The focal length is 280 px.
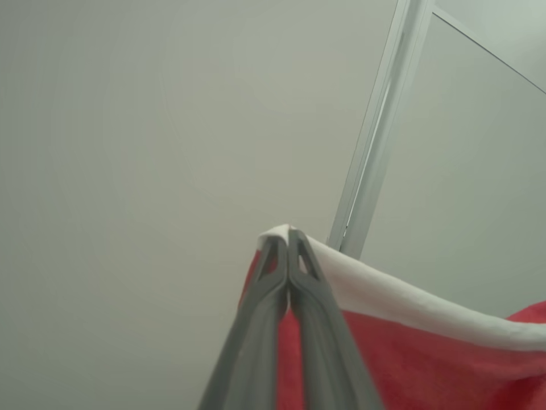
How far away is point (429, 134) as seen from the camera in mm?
530

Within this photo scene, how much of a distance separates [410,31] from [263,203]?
1.334 ft

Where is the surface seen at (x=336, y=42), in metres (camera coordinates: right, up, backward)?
(0.107, 0.271, -0.468)

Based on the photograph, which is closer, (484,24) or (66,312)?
(66,312)

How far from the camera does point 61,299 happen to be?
0.377m

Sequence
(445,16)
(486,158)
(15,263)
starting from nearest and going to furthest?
(15,263) → (445,16) → (486,158)

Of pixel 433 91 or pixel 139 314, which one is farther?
pixel 433 91

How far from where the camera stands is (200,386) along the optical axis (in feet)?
1.471

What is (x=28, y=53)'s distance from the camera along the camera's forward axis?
35.2 centimetres

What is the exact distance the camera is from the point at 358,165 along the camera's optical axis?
49.6 centimetres

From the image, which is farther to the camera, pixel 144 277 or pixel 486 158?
pixel 486 158

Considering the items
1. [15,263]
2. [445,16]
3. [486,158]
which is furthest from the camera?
[486,158]

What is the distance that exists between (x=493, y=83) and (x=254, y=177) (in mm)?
554

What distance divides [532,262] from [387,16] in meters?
0.710

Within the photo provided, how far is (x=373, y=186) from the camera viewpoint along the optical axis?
1.673ft

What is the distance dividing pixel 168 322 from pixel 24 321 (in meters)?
0.179

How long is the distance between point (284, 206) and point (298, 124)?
0.137m

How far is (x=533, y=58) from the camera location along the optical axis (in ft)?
1.854

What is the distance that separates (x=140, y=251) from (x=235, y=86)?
27.7 cm

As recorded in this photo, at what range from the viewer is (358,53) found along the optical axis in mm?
481

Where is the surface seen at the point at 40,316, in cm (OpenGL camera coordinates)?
(-30.6, -14.7, -37.0)

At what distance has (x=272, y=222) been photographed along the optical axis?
46.4cm

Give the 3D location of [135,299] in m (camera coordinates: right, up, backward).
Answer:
(-0.197, -0.136, -0.405)
